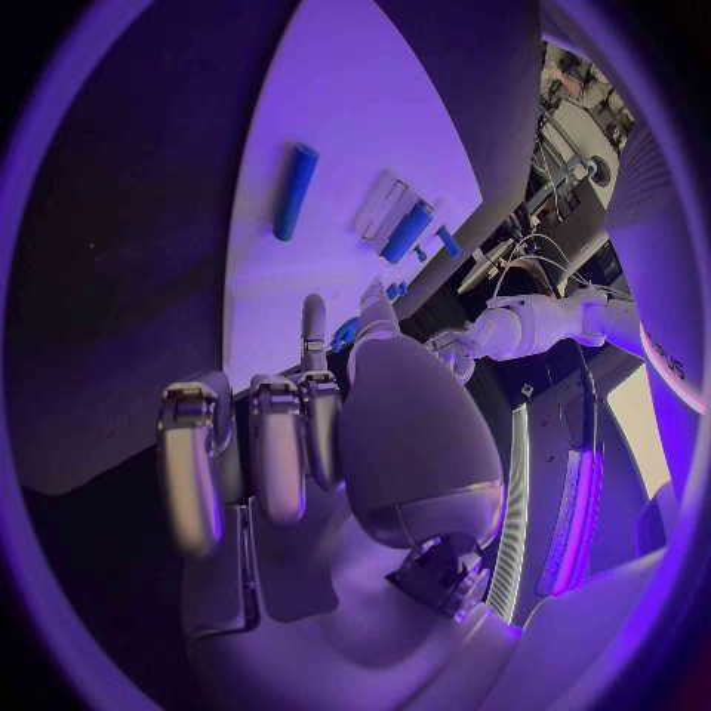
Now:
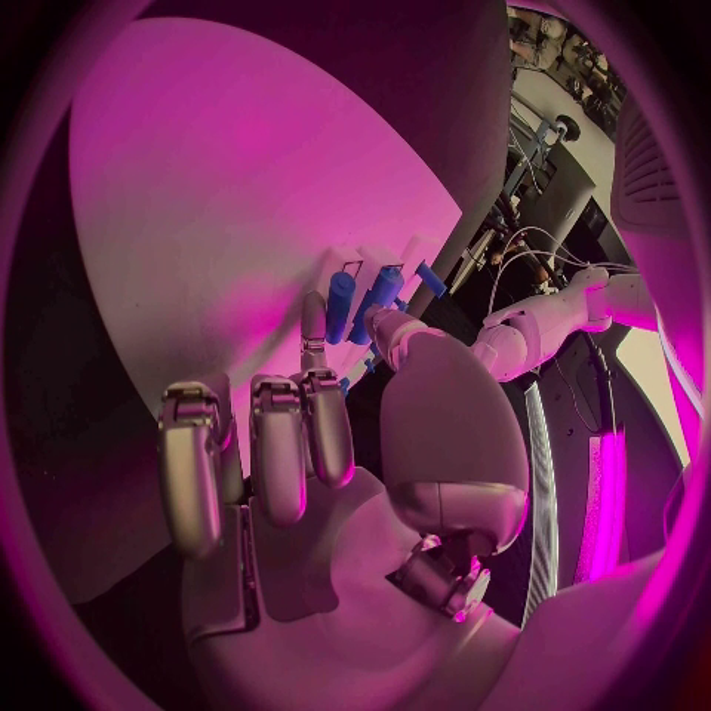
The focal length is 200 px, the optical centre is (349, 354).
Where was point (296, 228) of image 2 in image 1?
[377, 141]
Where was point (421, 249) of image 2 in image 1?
[445, 211]
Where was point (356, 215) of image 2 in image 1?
[410, 154]
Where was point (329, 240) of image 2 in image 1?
[390, 163]
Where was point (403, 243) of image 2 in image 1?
[433, 198]
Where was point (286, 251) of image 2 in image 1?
[366, 153]
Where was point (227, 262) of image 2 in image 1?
[335, 137]
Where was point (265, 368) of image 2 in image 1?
[318, 246]
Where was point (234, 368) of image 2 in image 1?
[301, 228]
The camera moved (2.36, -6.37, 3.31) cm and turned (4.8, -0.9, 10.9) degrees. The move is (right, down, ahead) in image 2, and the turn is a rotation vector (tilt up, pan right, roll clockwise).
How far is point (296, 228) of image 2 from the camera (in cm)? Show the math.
In image 1: (377, 141)
Lens distortion: too large to triangulate
Estimated depth ≈ 8.5 cm
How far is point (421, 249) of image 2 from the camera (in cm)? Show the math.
In image 1: (445, 211)
Lens distortion: too large to triangulate
Estimated depth ≈ 21.1 cm
